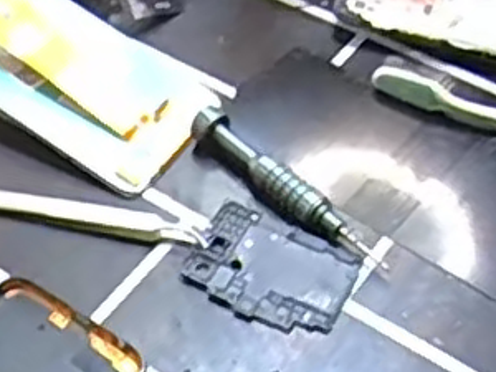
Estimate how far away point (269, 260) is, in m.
0.395
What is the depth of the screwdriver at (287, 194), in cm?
41.2
